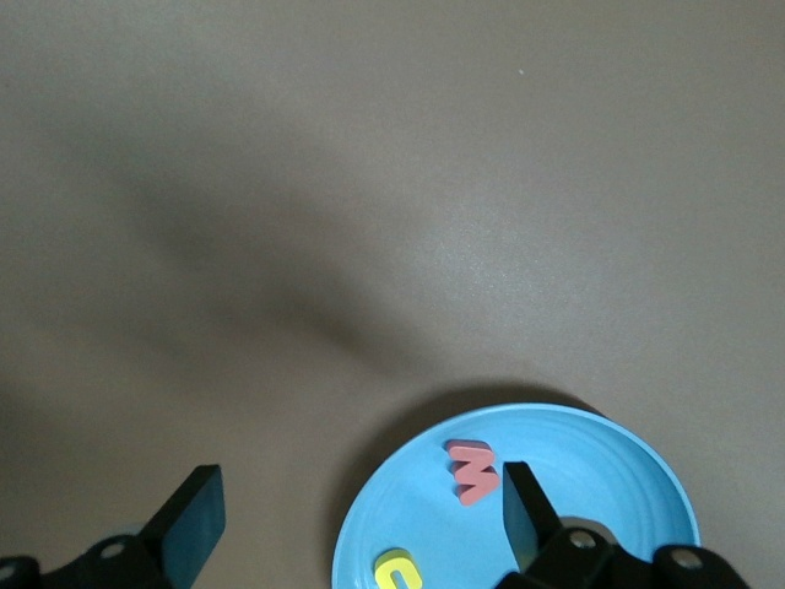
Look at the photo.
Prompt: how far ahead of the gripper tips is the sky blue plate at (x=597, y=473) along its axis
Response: 9.0 cm

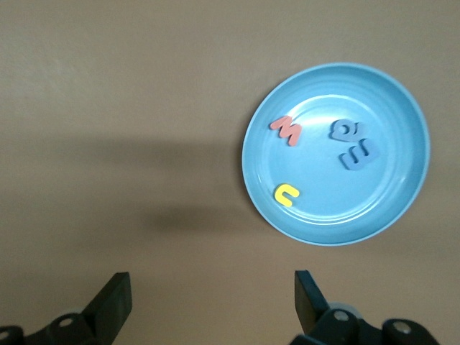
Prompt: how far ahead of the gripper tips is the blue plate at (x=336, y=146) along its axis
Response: 15.6 cm

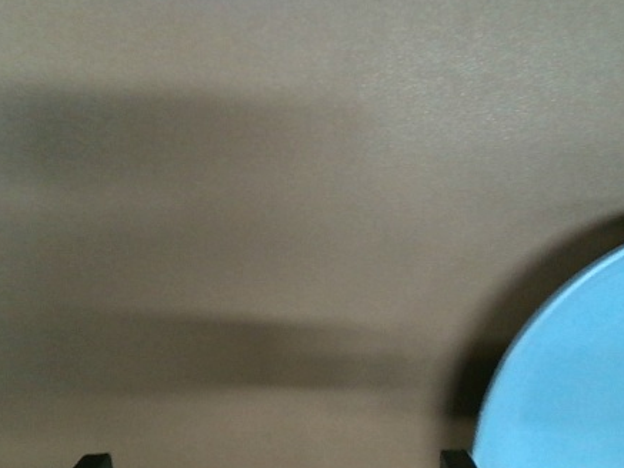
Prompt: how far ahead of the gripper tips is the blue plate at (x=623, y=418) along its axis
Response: 7.3 cm

